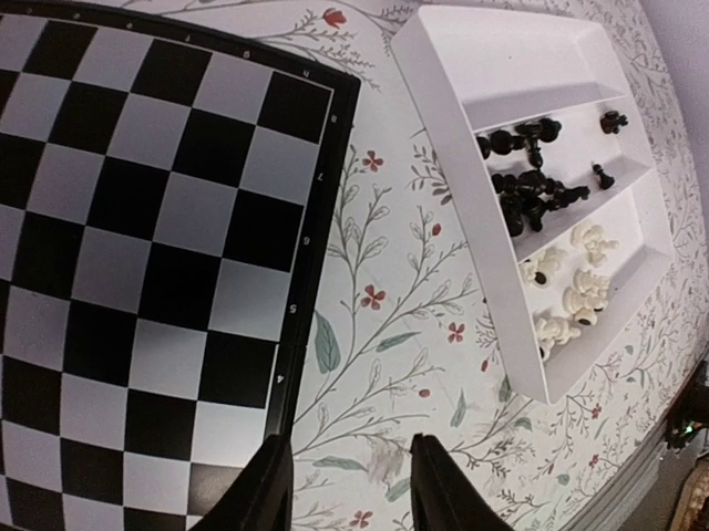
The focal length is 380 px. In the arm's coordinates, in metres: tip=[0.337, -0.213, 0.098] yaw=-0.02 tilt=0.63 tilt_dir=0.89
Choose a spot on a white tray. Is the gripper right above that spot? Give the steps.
White tray: at (483, 71)
Where the gripper would land: (282, 380)
Gap right in the image ≈ 0.145 m
Gap up in the image ≈ 0.197 m
Image right, in the arm's axes = (cos(yaw), sin(yaw)) = (cos(-0.02), sin(-0.02)) = (1.000, -0.020)
Image up, in the arm's axes = (-sin(yaw), cos(yaw)) = (0.020, 1.000)
Move = gap right × image right + gap up × image up = 0.145 × (1.000, -0.020) + 0.197 × (0.020, 1.000) = (0.149, 0.194) m
Target = tip + move = (0.337, -0.213) + (0.149, 0.194) = (0.486, -0.019) m
Length of the move = √(0.149² + 0.194²) = 0.245 m
Lined up (within 0.02 m)? 0.245 ≥ 0.02, so no
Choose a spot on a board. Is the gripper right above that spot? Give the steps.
Board: at (173, 149)
Where the gripper would land: (282, 380)
Gap right in the image ≈ -0.051 m
Gap up in the image ≈ 0.103 m
Image right, in the arm's axes = (cos(yaw), sin(yaw)) = (cos(-0.02), sin(-0.02)) = (1.000, -0.020)
Image up, in the arm's axes = (-sin(yaw), cos(yaw)) = (0.020, 1.000)
Move = gap right × image right + gap up × image up = -0.051 × (1.000, -0.020) + 0.103 × (0.020, 1.000) = (-0.049, 0.104) m
Target = tip + move = (0.337, -0.213) + (-0.049, 0.104) = (0.288, -0.109) m
Length of the move = √((-0.049)² + 0.104²) = 0.115 m
Lined up (within 0.02 m)? 0.115 ≥ 0.02, so no
